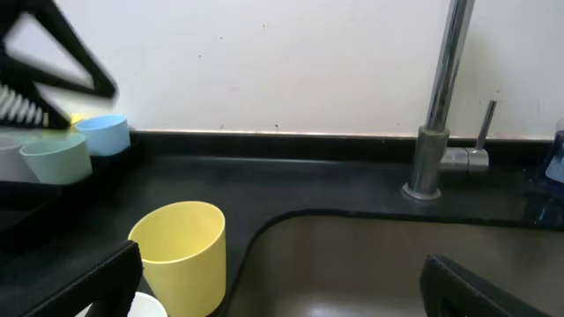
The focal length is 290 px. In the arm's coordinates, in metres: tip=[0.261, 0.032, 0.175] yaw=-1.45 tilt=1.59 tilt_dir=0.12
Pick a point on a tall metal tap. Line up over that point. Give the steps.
Tall metal tap: at (441, 97)
Where the gripper would land: below the picture
Error right in the picture ~ 0.185 m
Error up in the picture ~ 0.269 m
Picture right, in the arm's axes = (cos(yaw), sin(yaw)) = (cos(-1.45), sin(-1.45)) = (0.121, -0.993)
Picture up, in the arm's axes = (-sin(yaw), cos(yaw)) = (0.993, 0.121)
Move = error right * picture right + error up * picture up = 0.185 * (0.121, -0.993) + 0.269 * (0.993, 0.121) = (0.290, -0.151) m
Goal = tip + move = (0.261, 0.032) + (0.290, -0.151) = (0.551, -0.119) m
Distance to move = sqrt(0.290**2 + (-0.151)**2) = 0.327 m
Lined up before the move (within 0.02 m)? 0.327 >= 0.02, so no
